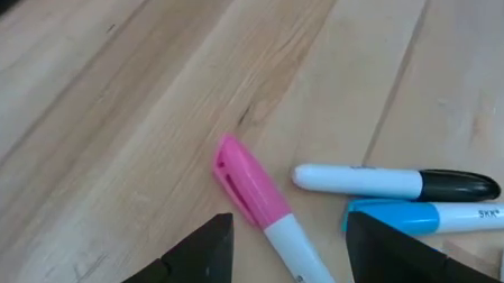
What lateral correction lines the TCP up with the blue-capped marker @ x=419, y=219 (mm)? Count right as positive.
+51
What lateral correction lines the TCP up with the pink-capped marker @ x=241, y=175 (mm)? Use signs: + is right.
-17
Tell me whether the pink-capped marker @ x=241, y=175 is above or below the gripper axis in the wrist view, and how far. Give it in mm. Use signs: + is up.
+7
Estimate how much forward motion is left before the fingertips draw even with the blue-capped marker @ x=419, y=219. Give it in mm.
28
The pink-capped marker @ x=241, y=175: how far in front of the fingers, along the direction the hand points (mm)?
28
